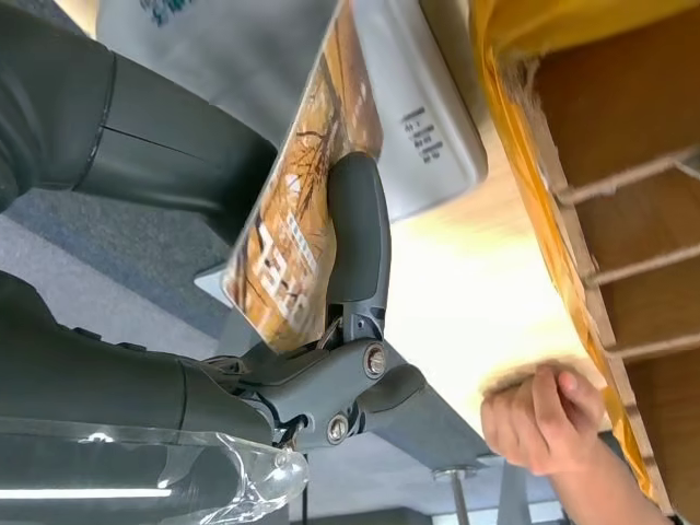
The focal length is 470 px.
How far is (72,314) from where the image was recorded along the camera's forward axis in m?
1.652

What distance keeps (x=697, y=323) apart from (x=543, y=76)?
0.222ft

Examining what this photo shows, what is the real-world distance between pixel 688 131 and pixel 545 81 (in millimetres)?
34

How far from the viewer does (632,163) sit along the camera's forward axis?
9.6 centimetres

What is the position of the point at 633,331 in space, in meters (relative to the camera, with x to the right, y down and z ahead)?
(0.069, 0.017, 0.119)

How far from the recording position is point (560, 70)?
0.114 meters

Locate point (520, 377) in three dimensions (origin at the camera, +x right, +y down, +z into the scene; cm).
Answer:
(13.1, 8.9, 37.1)

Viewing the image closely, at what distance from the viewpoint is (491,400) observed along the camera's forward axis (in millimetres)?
394

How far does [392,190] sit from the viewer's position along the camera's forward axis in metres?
0.156

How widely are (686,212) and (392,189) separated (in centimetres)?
7.9

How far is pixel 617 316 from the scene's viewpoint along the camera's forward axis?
0.122m

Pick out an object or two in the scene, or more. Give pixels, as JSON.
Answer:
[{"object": "pale grey card reader", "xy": [421, 109]}]

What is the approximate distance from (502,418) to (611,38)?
0.331 meters

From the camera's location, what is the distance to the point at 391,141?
0.145 m

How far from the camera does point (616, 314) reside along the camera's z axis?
0.123 meters
